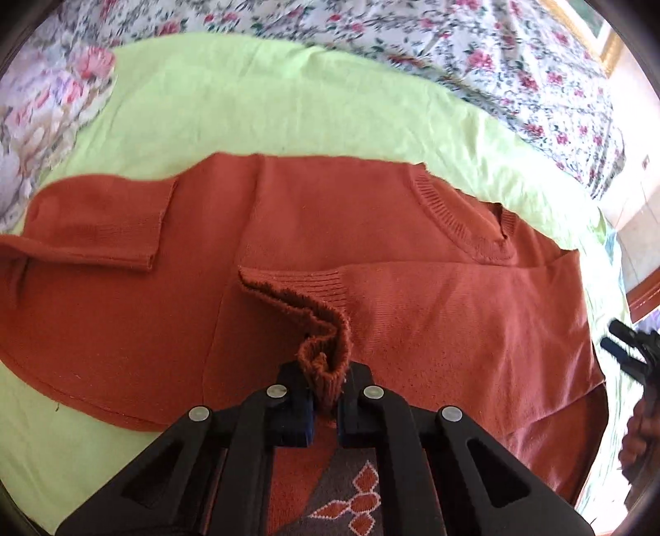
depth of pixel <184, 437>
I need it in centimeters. 5.2 cm
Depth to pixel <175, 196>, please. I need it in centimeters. 14.8 cm
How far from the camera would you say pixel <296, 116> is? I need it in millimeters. 235 mm
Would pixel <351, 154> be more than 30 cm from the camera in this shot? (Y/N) N
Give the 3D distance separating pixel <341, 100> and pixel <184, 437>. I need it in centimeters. 33.5 cm
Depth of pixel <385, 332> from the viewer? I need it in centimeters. 14.3 cm
